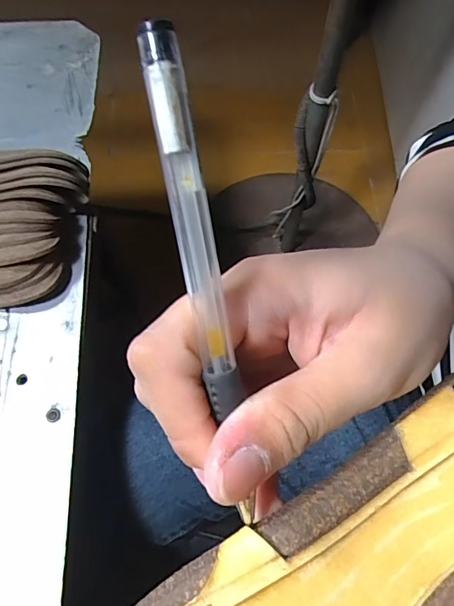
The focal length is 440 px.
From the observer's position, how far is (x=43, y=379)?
1.177 ft

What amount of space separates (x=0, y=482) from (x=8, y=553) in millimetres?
48

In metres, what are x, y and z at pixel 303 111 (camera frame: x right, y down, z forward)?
(0.107, -0.265, 0.615)

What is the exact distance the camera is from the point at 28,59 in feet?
1.661

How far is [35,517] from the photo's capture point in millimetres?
320

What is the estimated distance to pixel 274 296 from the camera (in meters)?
0.129

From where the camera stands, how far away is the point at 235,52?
1291 mm

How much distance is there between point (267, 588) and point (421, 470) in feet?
0.207

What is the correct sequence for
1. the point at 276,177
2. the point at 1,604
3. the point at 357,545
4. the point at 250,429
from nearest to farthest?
the point at 250,429 < the point at 357,545 < the point at 1,604 < the point at 276,177

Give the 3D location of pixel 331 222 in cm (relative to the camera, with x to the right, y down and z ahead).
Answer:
(22.6, -17.6, 96.5)

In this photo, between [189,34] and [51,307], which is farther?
[189,34]

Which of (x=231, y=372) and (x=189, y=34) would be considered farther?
(x=189, y=34)

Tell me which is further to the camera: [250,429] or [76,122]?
[76,122]

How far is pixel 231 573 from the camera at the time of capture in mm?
126

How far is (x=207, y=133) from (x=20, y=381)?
92.4cm

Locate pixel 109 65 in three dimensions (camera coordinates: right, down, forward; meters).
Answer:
(-0.284, -0.574, 1.071)

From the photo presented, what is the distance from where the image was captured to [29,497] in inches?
12.80

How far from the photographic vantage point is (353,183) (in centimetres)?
105.7

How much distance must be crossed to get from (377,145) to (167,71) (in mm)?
1138

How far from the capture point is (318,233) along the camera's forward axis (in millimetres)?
955

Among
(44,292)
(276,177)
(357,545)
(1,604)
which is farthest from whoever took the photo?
(276,177)

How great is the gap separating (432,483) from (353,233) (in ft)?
2.807

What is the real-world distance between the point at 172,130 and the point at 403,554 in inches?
5.65
